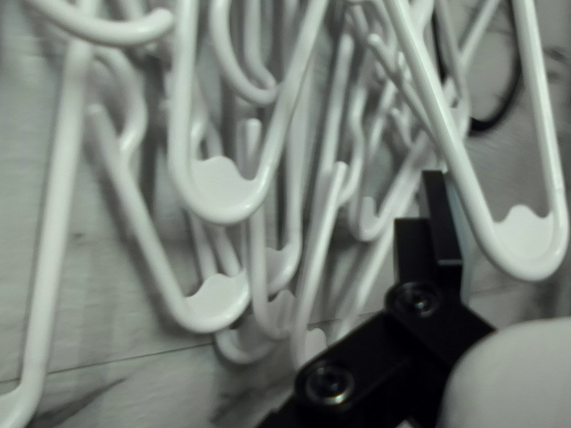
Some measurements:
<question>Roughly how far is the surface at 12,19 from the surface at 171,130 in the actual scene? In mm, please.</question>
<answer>41</answer>
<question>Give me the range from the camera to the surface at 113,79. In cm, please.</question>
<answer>15.4</answer>
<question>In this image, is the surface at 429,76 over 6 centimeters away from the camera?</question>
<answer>yes</answer>
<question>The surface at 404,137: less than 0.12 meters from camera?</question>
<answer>no</answer>
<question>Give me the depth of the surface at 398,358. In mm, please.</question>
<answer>96</answer>
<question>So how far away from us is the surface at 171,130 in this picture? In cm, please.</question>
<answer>14.6</answer>
